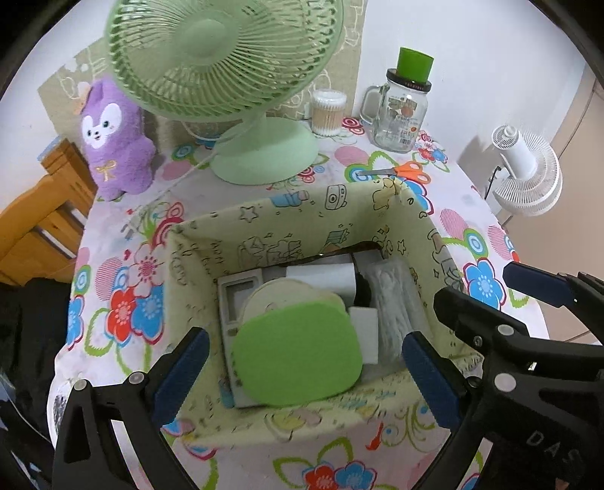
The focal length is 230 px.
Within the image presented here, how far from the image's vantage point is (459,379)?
6.3 centimetres

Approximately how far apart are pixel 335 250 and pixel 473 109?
0.65 meters

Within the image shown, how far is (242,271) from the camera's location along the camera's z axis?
0.709 feet

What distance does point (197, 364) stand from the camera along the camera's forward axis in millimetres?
91

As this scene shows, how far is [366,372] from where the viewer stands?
174mm

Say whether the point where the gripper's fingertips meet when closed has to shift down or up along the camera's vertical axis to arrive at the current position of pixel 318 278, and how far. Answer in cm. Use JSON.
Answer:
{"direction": "up", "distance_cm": 2.2}

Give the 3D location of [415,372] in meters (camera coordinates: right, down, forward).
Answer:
(0.051, 0.050, 0.089)

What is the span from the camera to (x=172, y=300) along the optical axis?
0.429 ft

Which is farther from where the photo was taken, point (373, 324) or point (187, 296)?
point (373, 324)

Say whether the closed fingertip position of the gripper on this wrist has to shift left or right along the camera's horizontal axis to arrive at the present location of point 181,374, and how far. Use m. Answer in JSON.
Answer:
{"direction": "left", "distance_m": 0.049}

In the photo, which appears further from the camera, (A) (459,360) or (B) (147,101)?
(B) (147,101)

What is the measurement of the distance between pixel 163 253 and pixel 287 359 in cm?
21.0

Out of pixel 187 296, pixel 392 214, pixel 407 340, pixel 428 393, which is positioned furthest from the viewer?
pixel 392 214

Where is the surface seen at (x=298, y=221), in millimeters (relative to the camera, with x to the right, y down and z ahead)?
(-4, -33, 182)

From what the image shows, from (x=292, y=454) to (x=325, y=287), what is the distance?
0.16 metres

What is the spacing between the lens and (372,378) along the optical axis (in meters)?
0.17

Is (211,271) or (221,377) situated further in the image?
(211,271)

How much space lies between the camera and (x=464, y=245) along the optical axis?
0.27 m

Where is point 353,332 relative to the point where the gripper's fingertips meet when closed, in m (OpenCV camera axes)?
(0.035, 0.015, 0.027)

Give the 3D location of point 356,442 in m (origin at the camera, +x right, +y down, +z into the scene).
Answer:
(0.049, 0.169, 0.166)

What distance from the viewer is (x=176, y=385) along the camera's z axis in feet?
0.23

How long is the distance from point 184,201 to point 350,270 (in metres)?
0.26

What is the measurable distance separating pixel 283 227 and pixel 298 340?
87 millimetres

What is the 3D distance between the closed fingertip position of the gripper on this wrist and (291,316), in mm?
33

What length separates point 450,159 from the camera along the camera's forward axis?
0.36m

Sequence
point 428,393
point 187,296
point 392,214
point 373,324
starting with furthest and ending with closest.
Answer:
point 392,214 → point 373,324 → point 187,296 → point 428,393

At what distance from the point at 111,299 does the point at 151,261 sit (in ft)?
0.26
